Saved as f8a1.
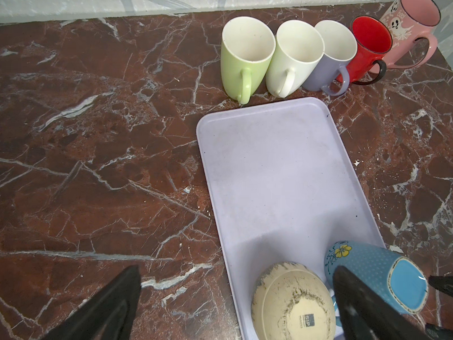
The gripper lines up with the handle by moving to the right.
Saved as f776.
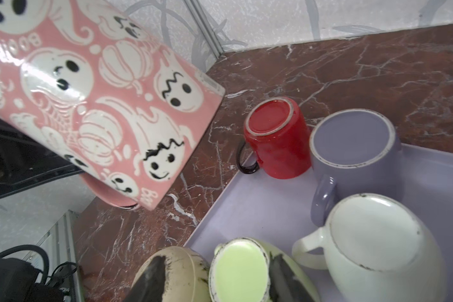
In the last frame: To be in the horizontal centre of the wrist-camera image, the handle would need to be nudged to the left.
